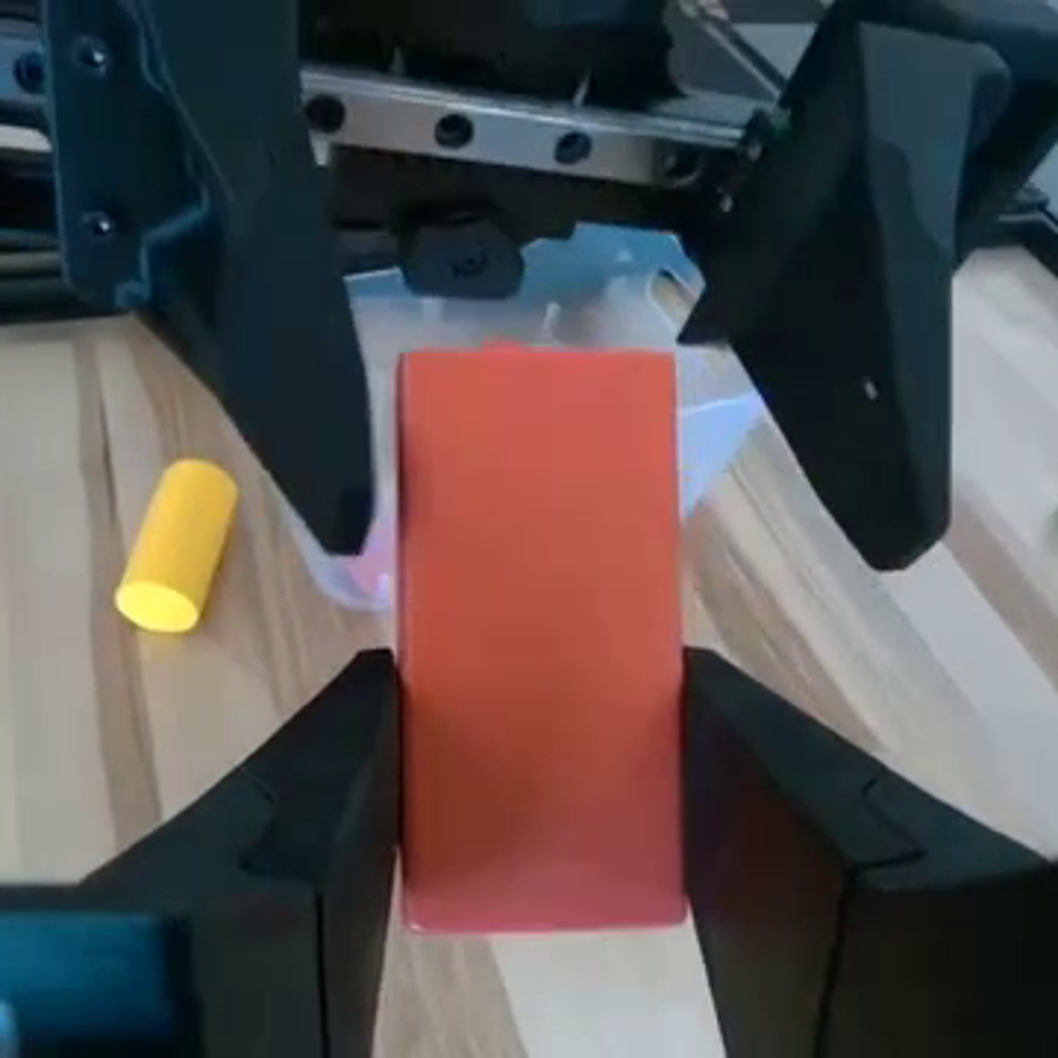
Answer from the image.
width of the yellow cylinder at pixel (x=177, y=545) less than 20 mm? No.
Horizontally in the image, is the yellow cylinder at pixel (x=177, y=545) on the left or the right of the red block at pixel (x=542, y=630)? left
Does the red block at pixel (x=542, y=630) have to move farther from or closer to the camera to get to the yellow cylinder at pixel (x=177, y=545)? farther
